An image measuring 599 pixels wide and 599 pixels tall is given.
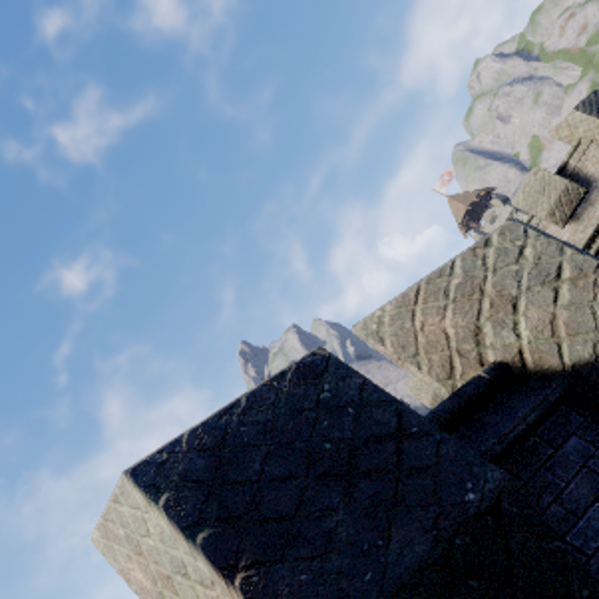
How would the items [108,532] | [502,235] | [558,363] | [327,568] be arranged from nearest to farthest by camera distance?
[327,568] < [108,532] < [558,363] < [502,235]

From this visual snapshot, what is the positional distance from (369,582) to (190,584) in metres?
0.79

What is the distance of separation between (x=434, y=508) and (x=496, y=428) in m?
1.21

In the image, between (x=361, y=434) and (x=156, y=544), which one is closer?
(x=156, y=544)

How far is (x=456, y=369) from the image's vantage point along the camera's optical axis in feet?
14.8

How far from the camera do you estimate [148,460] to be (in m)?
2.75

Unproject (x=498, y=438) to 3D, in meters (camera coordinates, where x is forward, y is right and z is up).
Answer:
(3.69, 1.12, -0.83)

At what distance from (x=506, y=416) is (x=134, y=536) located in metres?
2.31

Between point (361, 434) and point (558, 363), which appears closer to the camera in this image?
point (361, 434)

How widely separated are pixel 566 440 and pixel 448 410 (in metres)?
0.68

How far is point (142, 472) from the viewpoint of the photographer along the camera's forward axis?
2690mm

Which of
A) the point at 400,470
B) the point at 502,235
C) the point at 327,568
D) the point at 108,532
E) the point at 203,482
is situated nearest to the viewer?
the point at 327,568

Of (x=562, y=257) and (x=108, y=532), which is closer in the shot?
(x=108, y=532)

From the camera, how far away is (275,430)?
2980 millimetres

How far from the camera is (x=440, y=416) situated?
3.92m

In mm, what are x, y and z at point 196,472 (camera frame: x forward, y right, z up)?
(2728, -468, -787)

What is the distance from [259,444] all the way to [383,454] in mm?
577

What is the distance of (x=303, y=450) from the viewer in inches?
114

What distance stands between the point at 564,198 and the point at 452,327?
66.9ft

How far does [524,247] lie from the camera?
458 centimetres

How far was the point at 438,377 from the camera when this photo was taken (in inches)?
179

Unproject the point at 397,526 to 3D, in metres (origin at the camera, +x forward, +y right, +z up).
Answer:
(2.64, 0.41, -0.98)

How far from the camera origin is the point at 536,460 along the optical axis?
3.71 meters
